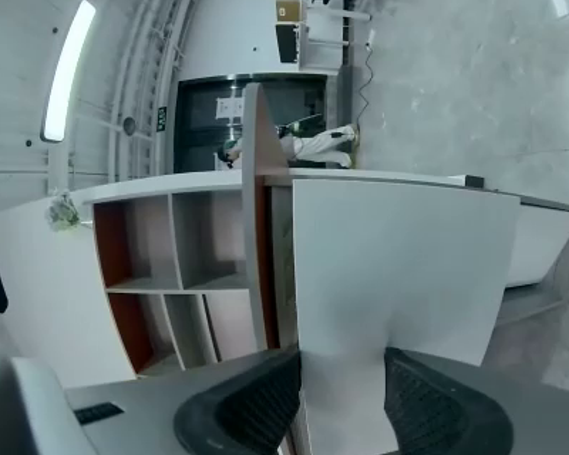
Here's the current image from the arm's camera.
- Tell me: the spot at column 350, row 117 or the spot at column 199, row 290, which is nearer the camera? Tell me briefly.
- The spot at column 199, row 290 is the nearer one.
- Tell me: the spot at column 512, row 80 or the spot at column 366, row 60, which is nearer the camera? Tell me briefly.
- The spot at column 512, row 80 is the nearer one.
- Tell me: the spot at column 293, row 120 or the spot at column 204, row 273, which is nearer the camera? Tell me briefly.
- The spot at column 204, row 273 is the nearer one.
